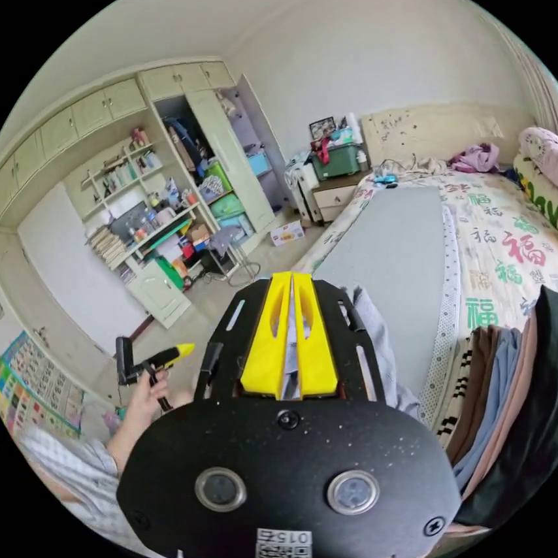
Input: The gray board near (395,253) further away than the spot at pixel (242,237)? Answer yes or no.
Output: No.
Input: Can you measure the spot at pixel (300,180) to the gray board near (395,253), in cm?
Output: Around 175.8 cm.
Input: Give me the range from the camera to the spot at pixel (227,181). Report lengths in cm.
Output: Around 225.1 cm.
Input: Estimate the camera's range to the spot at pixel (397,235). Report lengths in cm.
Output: Around 69.8 cm.
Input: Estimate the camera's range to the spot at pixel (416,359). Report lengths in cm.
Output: Around 31.7 cm.
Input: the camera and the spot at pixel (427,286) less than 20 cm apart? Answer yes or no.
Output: No.
